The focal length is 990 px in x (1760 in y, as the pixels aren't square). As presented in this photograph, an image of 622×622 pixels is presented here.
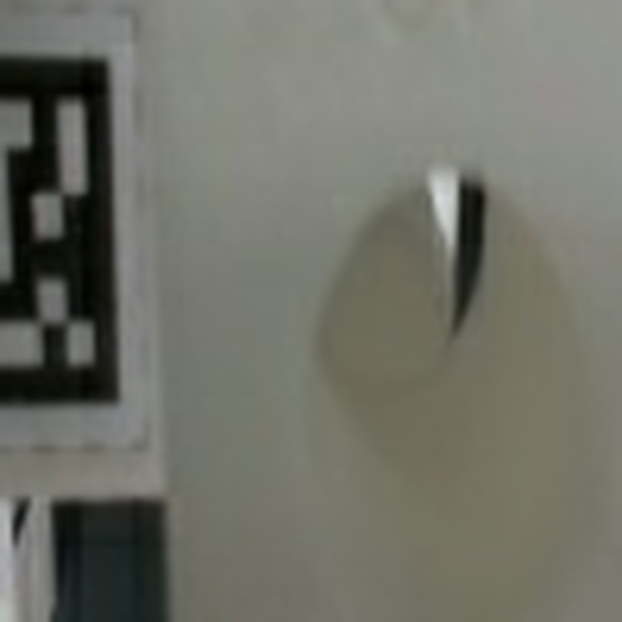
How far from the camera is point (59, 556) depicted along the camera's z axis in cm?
21.2

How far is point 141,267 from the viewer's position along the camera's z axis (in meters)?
0.09

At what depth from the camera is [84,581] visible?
214 millimetres

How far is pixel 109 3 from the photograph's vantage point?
8.9 cm

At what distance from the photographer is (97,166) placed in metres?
0.09

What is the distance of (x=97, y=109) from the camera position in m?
0.09

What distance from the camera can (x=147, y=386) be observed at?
0.10 meters

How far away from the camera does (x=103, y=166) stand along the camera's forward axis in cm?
9.2

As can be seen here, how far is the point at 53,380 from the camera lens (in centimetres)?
9.5
